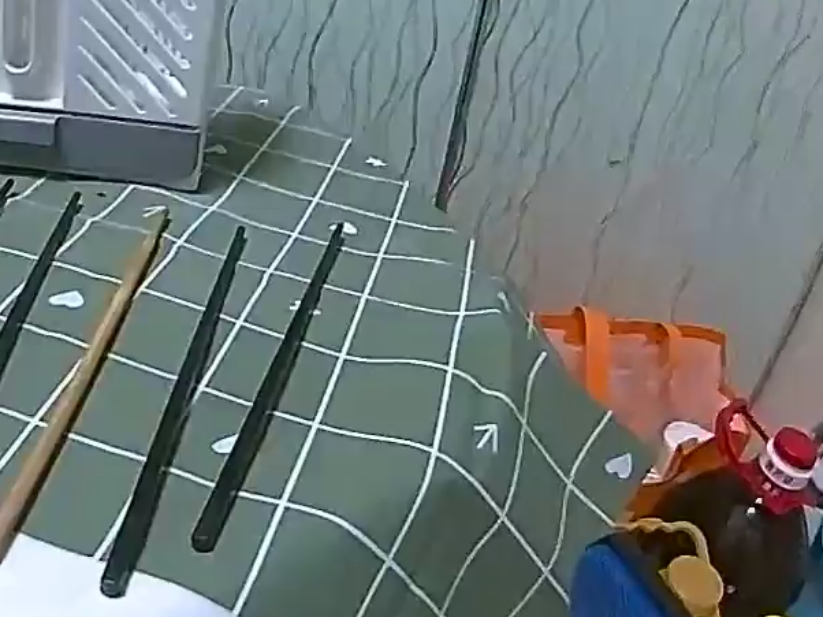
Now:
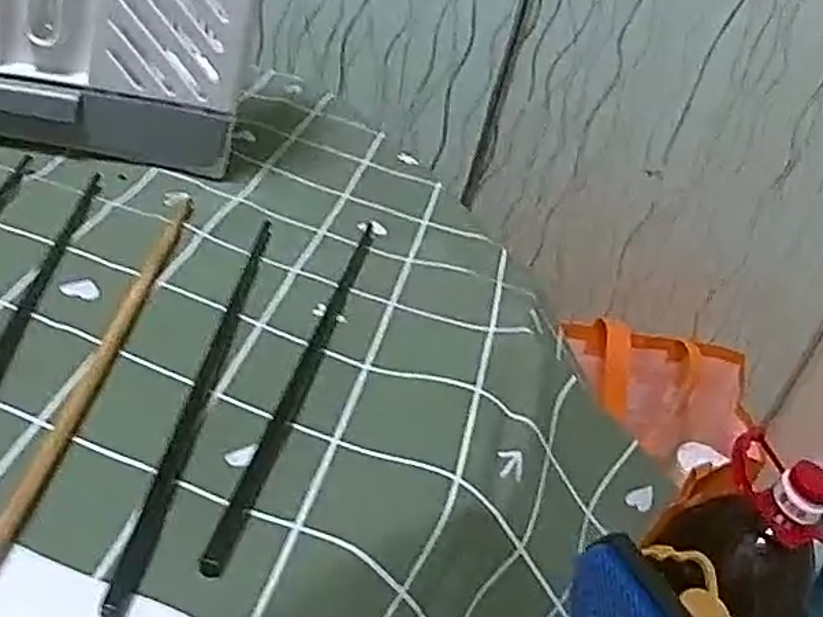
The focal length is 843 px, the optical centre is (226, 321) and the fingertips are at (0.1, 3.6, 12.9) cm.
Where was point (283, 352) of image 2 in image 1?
[261, 346]
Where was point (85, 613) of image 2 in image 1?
[87, 590]
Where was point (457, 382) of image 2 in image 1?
[431, 363]
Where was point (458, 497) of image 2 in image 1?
[437, 469]
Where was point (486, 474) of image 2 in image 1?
[463, 447]
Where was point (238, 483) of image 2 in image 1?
[224, 467]
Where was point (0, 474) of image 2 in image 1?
[0, 469]
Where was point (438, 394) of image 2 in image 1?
[413, 376]
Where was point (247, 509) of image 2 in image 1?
[234, 490]
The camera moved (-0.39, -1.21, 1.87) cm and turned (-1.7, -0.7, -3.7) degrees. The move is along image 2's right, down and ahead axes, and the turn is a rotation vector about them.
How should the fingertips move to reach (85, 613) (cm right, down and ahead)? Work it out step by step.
In image 1: (87, 590)
Lens distortion: significant, but it mostly cancels in the depth
Without the rotation = (87, 590) rotated by (1.7, 0.7, 3.7) degrees = (83, 553)
Disparity in y = 553 − 613 = -60 px
Pixels from centre = 553 − 321 = 232 px
Depth = (focal length × move down − pixels from centre × move ahead) / disparity = (843 × (-1.21) − 232 × 1.87) / (-60) = (-1020.03 − 433.84) / (-60) = -1453.87 / (-60) = 24.2 cm
Right of the camera ≈ -4.3 cm
Down from the camera ≈ 8.8 cm
From the fingertips = (right, down, depth) − fingertips = (-4.3, 8.8, 24.2) − (0.1, 3.6, 12.9) = (-4.4, 5.2, 11.3) cm
Between the fingers? no
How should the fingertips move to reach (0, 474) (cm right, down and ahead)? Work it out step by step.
In image 1: (0, 469)
Lens distortion: small
Without the rotation = (0, 469) rotated by (1.7, 0.7, 3.7) degrees = (4, 429)
Disparity in y = 429 − 474 = -45 px
Pixels from centre = 429 − 321 = 108 px
Depth = (focal length × move down − pixels from centre × move ahead) / disparity = (843 × (-1.21) − 108 × 1.87) / (-45) = (-1020.03 − 201.96) / (-45) = -1221.99 / (-45) = 27.2 cm
Right of the camera ≈ -7.5 cm
Down from the camera ≈ 5.1 cm
From the fingertips = (right, down, depth) − fingertips = (-7.5, 5.1, 27.2) − (0.1, 3.6, 12.9) = (-7.6, 1.5, 14.3) cm
Between the fingers? no
